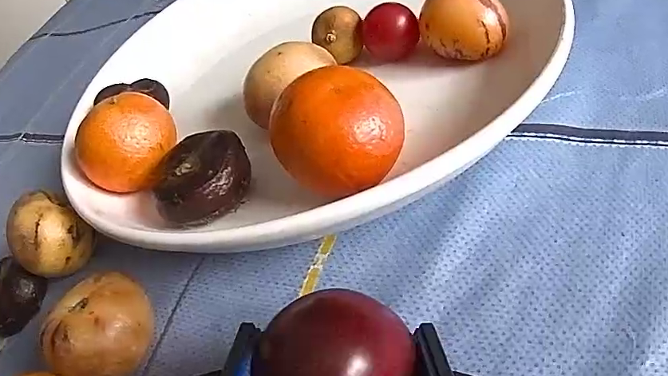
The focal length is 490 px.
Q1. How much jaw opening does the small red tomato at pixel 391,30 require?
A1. The real-world width of the small red tomato at pixel 391,30 is close to 26 mm.

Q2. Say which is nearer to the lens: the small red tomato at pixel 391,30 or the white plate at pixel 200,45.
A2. From the camera's viewpoint, the closer of the small red tomato at pixel 391,30 and the white plate at pixel 200,45 is the small red tomato.

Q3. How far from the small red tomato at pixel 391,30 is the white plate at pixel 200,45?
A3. Straight-line distance, the white plate at pixel 200,45 to the small red tomato at pixel 391,30: 143 mm.

